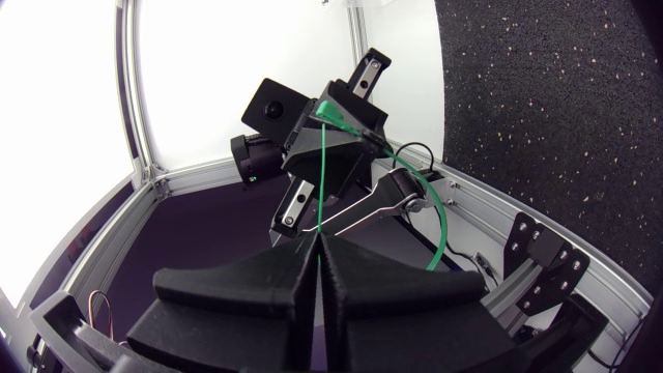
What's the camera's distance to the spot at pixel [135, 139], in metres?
Depth: 0.555 metres.
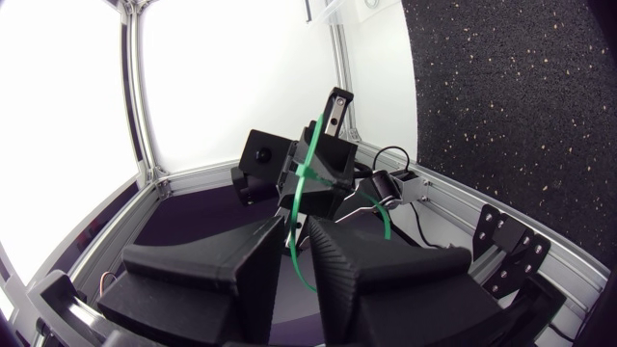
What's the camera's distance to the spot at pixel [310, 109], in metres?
Depth: 0.776 metres.
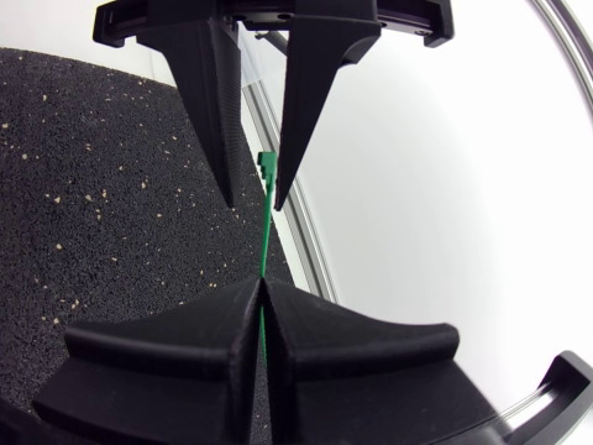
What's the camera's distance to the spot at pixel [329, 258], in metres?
Depth: 0.593 metres.
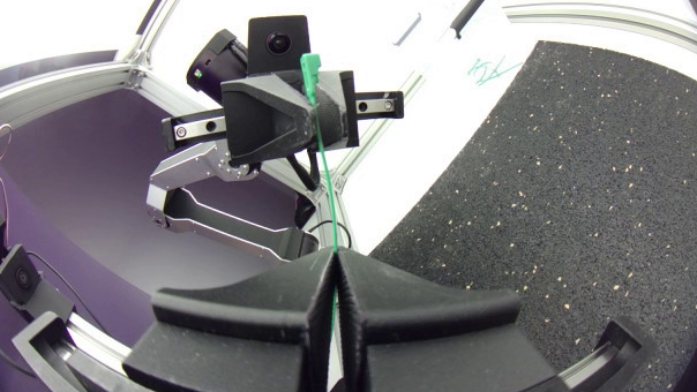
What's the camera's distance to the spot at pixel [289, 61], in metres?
Depth: 0.161 metres.
